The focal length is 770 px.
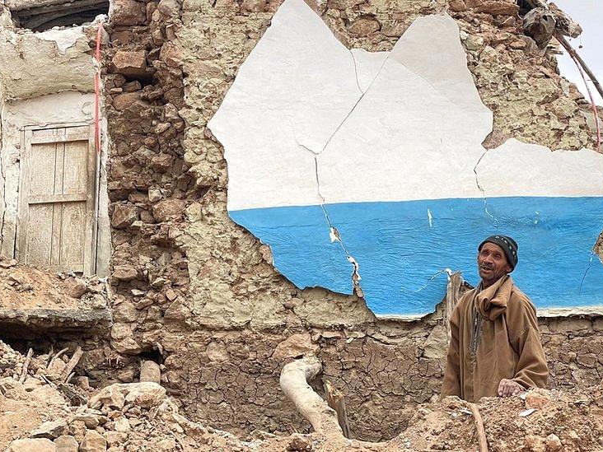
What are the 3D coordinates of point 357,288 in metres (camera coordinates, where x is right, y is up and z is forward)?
(0.37, -0.41, 5.11)

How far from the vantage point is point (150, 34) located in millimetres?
5806

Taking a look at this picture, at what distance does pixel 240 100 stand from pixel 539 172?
2.12 meters

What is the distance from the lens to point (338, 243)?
17.0 feet

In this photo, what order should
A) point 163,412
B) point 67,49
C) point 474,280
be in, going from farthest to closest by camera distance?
point 67,49 > point 474,280 > point 163,412

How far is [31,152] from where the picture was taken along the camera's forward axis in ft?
22.7

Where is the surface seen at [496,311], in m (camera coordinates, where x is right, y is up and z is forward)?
(0.96, -0.42, 3.89)

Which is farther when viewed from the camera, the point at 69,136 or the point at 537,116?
the point at 69,136

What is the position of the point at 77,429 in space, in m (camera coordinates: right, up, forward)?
(-0.93, -0.84, 3.17)

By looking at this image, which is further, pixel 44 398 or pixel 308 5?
pixel 308 5

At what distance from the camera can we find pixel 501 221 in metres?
5.25

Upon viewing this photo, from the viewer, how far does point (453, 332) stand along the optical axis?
13.7 feet

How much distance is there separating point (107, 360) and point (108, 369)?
0.21 feet

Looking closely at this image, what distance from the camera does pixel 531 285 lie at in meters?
5.10

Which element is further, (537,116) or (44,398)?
(537,116)

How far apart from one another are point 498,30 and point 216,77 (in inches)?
81.8

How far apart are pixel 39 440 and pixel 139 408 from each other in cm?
53

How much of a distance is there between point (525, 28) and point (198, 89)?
2.41 metres

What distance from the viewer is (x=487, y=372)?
392 centimetres

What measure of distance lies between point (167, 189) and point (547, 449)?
3.33 m

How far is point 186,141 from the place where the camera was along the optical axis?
5.47 meters

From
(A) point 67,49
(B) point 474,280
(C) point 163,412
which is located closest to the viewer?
(C) point 163,412

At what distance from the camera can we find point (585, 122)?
5468mm
